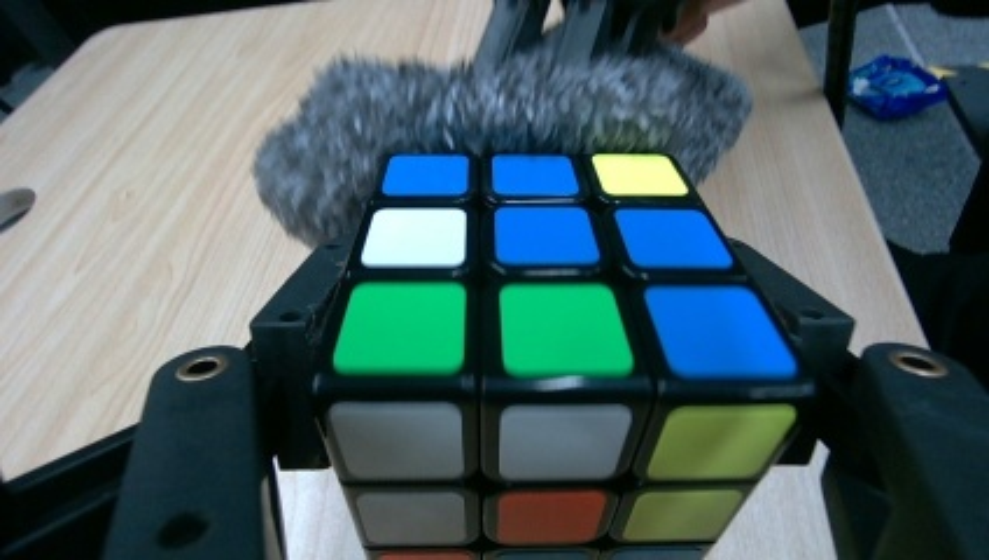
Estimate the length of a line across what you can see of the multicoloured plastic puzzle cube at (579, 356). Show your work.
True span ≈ 5.9 cm
Opposite edges: (330, 356), (796, 356)
Span in the image = 796 − 330 = 466 px
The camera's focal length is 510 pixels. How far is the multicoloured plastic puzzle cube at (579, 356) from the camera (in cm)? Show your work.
Distance from the camera = focal length × true span / span in the image = 510 × 5.9 / 466 = 6.5 cm
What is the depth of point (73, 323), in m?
0.267
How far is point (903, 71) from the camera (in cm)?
117.2
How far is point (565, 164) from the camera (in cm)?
9.7
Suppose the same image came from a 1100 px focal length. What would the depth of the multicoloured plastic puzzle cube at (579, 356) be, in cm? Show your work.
Distance from the camera = focal length × true span / span in the image = 1100 × 5.9 / 466 = 13.9 cm
